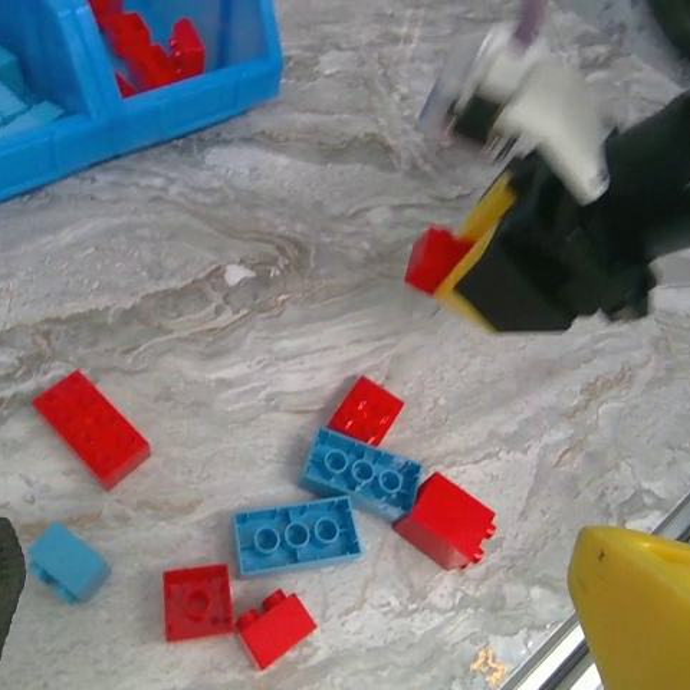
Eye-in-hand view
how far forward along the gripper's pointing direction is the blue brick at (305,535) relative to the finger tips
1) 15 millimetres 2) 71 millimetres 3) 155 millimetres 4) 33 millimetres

3) 155 millimetres

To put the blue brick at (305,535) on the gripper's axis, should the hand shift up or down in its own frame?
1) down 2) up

1) down

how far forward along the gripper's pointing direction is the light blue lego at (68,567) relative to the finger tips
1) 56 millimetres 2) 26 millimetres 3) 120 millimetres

3) 120 millimetres

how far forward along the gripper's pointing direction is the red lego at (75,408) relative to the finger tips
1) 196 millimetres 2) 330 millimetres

1) 196 millimetres

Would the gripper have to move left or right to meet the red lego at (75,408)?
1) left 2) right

1) left

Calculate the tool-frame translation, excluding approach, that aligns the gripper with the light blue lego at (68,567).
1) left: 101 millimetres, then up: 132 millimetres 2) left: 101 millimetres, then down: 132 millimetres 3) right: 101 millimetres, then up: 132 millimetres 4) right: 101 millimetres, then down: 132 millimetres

2) left: 101 millimetres, then down: 132 millimetres

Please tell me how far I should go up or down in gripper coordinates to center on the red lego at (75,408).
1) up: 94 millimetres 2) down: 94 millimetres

2) down: 94 millimetres

